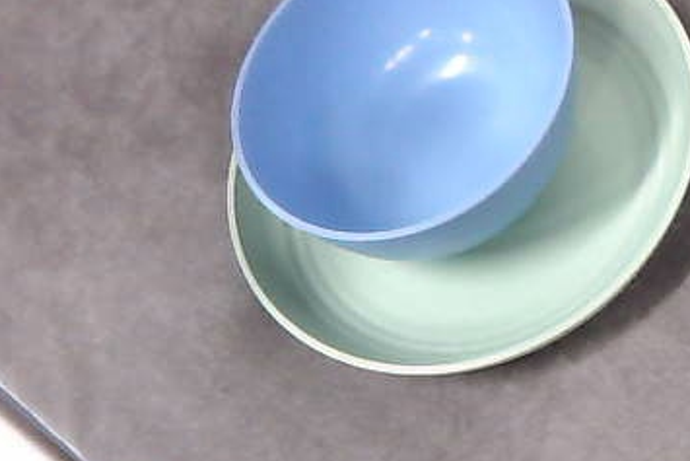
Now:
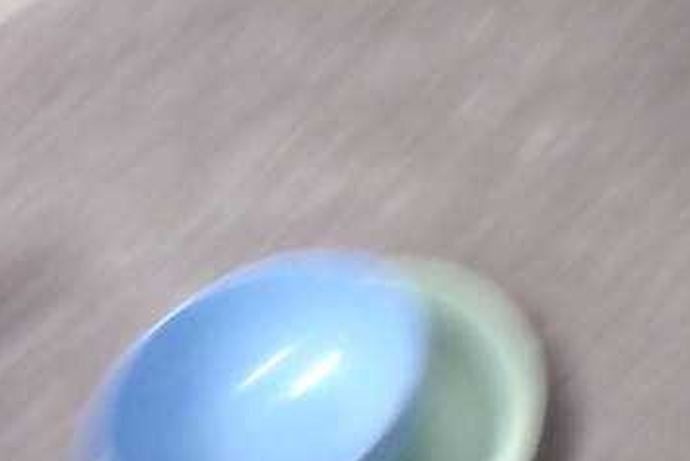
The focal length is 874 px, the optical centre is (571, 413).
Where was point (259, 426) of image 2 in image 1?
[400, 122]
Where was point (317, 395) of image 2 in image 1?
[460, 87]
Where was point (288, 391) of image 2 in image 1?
[428, 82]
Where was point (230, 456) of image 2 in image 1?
[373, 154]
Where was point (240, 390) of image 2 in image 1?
[378, 78]
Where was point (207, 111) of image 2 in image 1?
out of view
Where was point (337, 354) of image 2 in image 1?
[480, 39]
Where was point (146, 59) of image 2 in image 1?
out of view
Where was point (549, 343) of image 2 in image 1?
out of view
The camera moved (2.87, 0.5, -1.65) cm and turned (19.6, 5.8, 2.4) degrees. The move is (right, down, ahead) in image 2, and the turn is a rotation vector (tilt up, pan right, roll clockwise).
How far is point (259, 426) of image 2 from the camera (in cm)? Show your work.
In image 1: (400, 122)
Lens distortion: small
Without the rotation = (400, 122) rotated by (-19.6, -5.8, -2.4) degrees = (311, 437)
Disparity in x = 311 - 259 = 52 px
Pixels from centre = 311 - 571 = -260 px
Depth = (focal length * move right - pixels from centre * move ahead) / disparity = (874 * 2.87 - (-260) * (-1.65)) / 52 = (2508.38 - 429) / 52 = 2079.38 / 52 = 40.0 cm
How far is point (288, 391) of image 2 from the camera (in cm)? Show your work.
In image 1: (428, 82)
Lens distortion: small
Without the rotation = (428, 82) rotated by (-19.6, -5.8, -2.4) degrees = (340, 400)
Disparity in x = 340 - 288 = 52 px
Pixels from centre = 340 - 571 = -231 px
Depth = (focal length * move right - pixels from centre * move ahead) / disparity = (874 * 2.87 - (-231) * (-1.65)) / 52 = (2508.38 - 381.15) / 52 = 2127.23 / 52 = 40.9 cm
